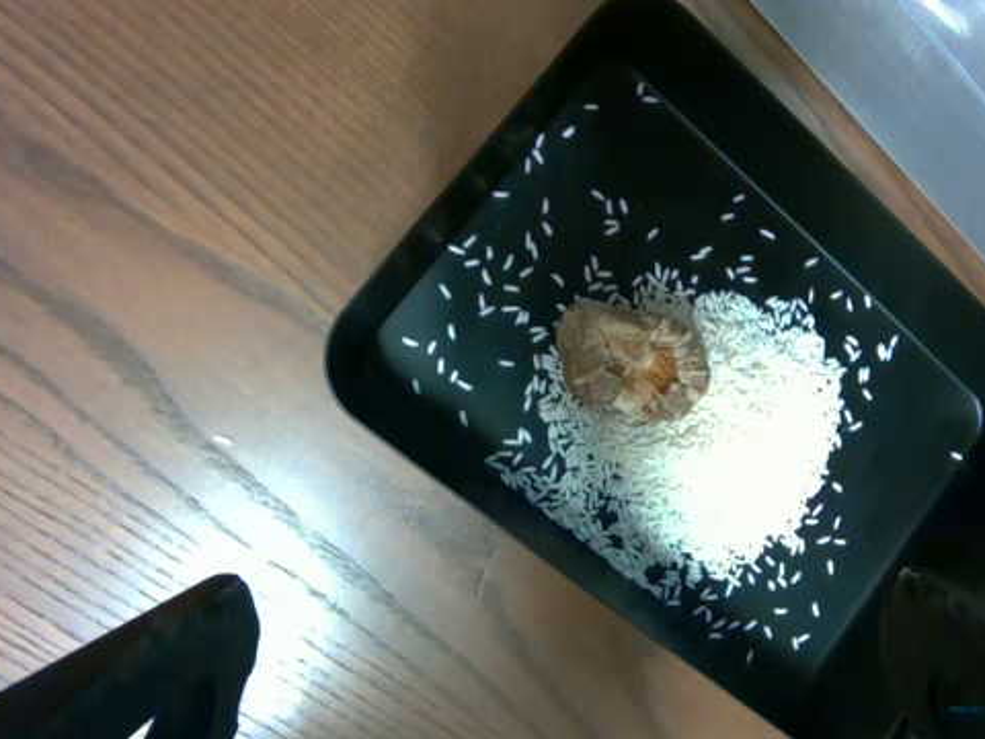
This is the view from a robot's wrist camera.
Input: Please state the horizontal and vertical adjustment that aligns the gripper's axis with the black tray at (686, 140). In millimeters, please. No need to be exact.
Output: 49 millimeters right, then 35 millimeters up
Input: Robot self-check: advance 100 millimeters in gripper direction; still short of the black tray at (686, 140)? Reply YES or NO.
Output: YES
